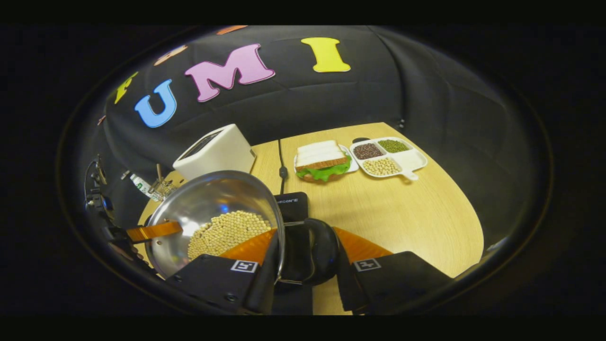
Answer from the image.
Taking the black induction cooktop at pixel (290, 204) as the reference, the sandwich plate at pixel (322, 161) is farther away by 0.044 m.
The pot at pixel (213, 199) has a depth from the camera of 0.213 m.
In this image, the depth of the wooden table at pixel (402, 218) is roughly 0.165 m.
The camera is separated from the surface at (409, 251) by 0.063 m.
